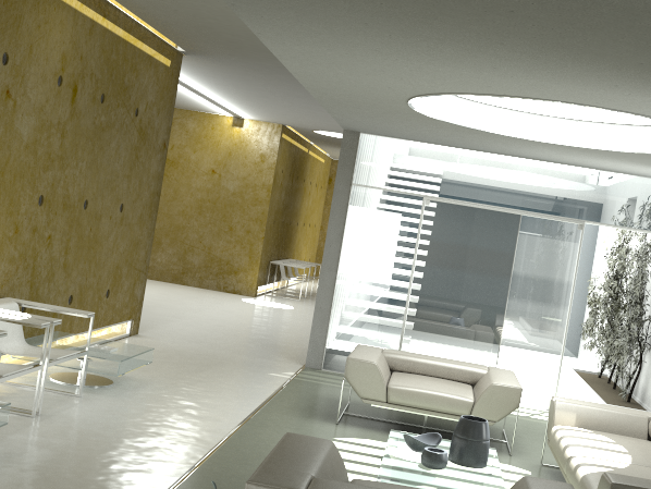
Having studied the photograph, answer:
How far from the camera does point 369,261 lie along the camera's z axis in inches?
425

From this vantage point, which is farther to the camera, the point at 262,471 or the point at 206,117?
the point at 206,117

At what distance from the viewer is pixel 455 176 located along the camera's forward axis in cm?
1067

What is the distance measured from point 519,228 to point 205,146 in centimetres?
909

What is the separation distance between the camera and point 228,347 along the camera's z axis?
11395 millimetres

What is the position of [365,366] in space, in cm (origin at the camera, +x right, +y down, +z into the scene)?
(33, 101, 804)

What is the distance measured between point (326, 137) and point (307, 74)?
12.6m

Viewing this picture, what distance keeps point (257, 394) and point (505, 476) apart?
260 cm

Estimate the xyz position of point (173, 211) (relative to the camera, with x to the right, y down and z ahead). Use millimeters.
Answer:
(-2870, -620, 18408)

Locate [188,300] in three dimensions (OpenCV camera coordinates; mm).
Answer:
(-2237, 910, 15959)

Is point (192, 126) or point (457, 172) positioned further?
point (192, 126)

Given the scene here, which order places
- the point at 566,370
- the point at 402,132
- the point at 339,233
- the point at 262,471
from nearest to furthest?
the point at 262,471
the point at 402,132
the point at 339,233
the point at 566,370

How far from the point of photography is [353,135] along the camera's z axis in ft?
35.4

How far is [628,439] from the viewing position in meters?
7.10

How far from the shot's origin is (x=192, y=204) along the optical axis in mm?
18360

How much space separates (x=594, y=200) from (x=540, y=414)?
2398 millimetres

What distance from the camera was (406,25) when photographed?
4801mm

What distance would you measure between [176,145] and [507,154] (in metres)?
9.27

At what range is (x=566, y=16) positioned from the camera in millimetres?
4081

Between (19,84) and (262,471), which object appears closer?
(262,471)

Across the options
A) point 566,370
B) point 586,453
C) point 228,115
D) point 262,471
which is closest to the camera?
point 262,471

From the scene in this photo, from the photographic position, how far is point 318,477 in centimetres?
428

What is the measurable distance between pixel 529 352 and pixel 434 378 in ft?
7.53
